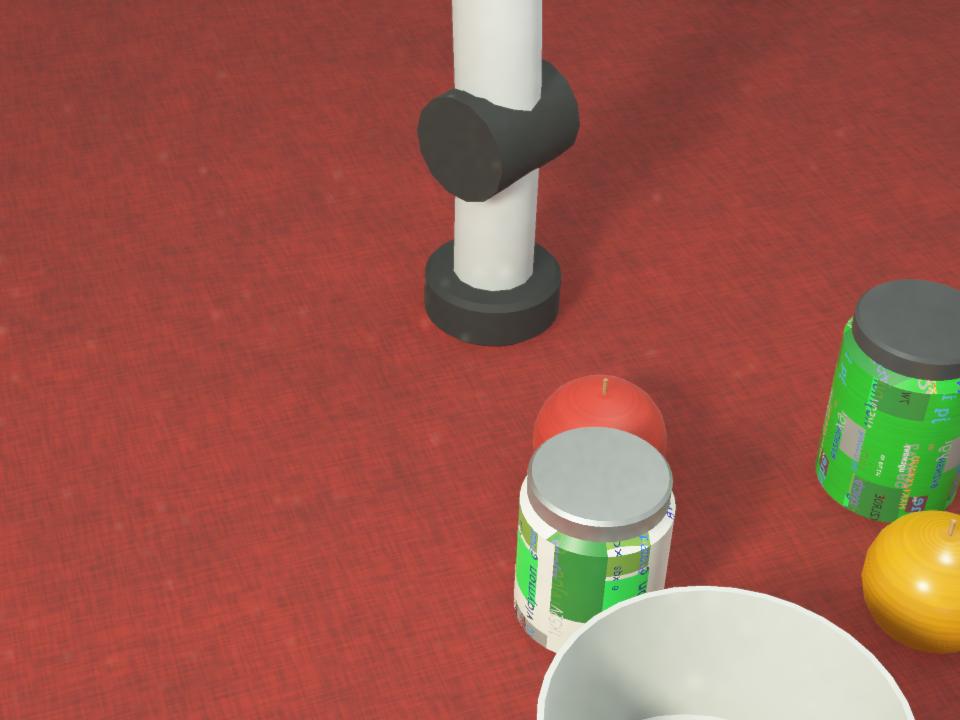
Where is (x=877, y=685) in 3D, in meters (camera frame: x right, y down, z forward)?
(0.184, 0.151, 0.738)

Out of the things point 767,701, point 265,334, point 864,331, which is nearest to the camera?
point 767,701

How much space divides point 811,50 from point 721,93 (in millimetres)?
119

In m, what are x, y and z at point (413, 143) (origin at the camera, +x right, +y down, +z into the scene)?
(-0.053, -0.171, 1.261)

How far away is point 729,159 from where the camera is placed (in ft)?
4.118

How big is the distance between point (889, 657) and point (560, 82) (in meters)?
0.399

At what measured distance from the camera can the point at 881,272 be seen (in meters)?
1.142

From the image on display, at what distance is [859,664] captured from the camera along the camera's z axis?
74.7 cm

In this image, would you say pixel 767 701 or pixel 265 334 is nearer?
pixel 767 701

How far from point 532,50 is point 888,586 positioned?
37.5 cm

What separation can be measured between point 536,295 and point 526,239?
0.127ft

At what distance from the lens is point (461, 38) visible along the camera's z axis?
952 mm

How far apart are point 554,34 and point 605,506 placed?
2.330 feet

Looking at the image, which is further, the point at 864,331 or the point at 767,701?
the point at 864,331

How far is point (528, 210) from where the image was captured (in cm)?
102.4

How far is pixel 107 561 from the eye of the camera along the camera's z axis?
90.2cm

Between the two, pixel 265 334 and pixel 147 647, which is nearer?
pixel 147 647

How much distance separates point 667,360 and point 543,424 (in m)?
0.165

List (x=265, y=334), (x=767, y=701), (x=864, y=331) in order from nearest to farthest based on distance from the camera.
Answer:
(x=767, y=701) → (x=864, y=331) → (x=265, y=334)

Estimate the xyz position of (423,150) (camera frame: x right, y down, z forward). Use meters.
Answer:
(-0.036, -0.132, 1.006)

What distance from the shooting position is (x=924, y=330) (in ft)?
2.900

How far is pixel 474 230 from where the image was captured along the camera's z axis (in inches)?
40.46

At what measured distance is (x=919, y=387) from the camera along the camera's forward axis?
873 millimetres
